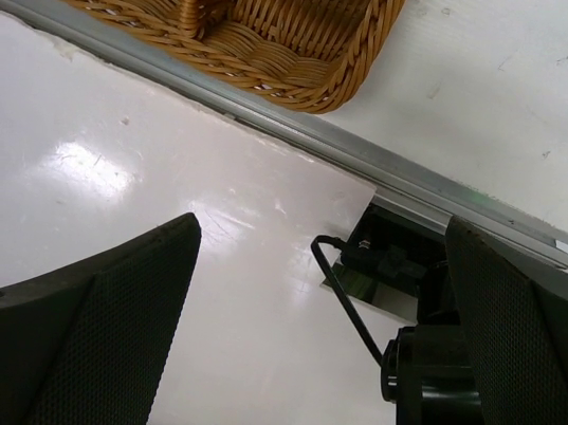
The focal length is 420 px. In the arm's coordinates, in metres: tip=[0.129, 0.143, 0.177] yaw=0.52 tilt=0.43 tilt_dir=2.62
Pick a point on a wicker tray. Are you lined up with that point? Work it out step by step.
Wicker tray: pixel (294, 38)
Spot straight below the gripper: (384, 85)
Gap right in the image ~ -0.062 m
Gap up in the image ~ 0.031 m
Image right, in the arm's axes = (cos(yaw), sin(yaw)) = (cos(0.52), sin(0.52)) = (0.868, 0.497)
Image up, in the arm's axes = (-sin(yaw), cos(yaw)) = (-0.497, 0.868)
Move = gap right * image right + gap up * image up = -0.062 * (0.868, 0.497) + 0.031 * (-0.497, 0.868) = (-0.069, -0.004) m
Goal = tip + move = (0.129, 0.143) + (-0.069, -0.004) = (0.060, 0.139) m
Distance to move = sqrt((-0.069)**2 + (-0.004)**2) = 0.069 m
Lined up (within 0.02 m)? 0.069 >= 0.02, so no
